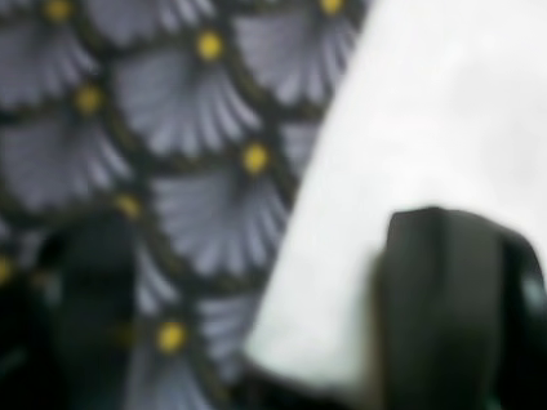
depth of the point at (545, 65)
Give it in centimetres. 14.4
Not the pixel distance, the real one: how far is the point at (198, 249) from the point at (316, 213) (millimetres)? 24
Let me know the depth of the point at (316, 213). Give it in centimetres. 13.7
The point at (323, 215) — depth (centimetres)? 13.7
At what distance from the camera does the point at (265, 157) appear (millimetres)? 145
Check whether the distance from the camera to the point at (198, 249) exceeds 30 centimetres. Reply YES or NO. NO
